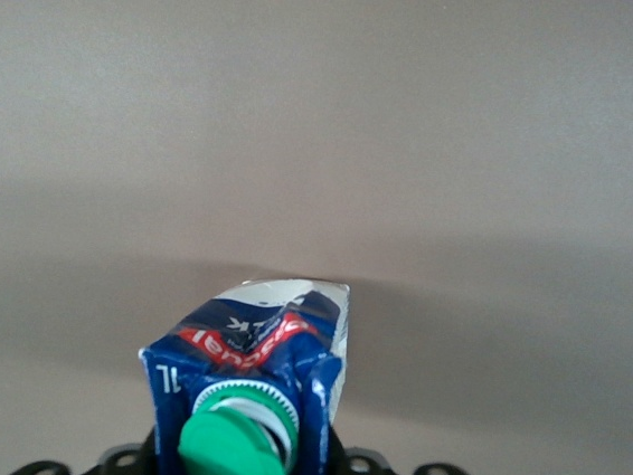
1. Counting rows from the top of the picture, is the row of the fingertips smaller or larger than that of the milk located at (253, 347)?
Larger
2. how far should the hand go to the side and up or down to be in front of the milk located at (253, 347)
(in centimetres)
0.3 cm to the right and 4.0 cm up
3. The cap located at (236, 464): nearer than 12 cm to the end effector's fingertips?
Yes
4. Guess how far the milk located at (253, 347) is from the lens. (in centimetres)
13.2 cm
